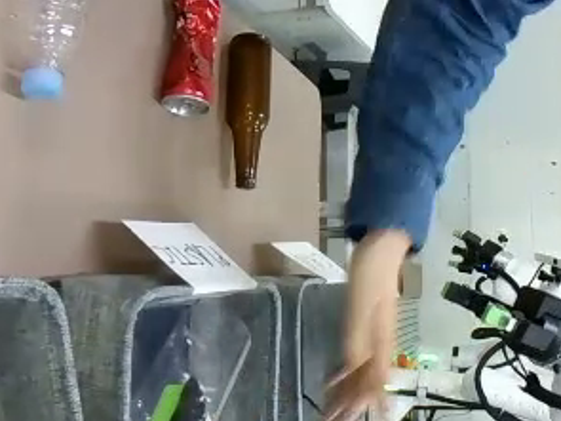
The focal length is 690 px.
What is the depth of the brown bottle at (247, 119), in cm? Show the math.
Actual size ≈ 19.7 cm
Opposite edges: (244, 187), (251, 33)
Apparent size = √((251 - 244)² + (187 - 33)²) = 154 px
Distance from the camera = focal length × actual size / apparent size = 690 × 19.7 / 154 = 88.3 cm
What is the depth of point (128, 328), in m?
0.469
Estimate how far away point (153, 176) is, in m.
0.680
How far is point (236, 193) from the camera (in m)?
0.877
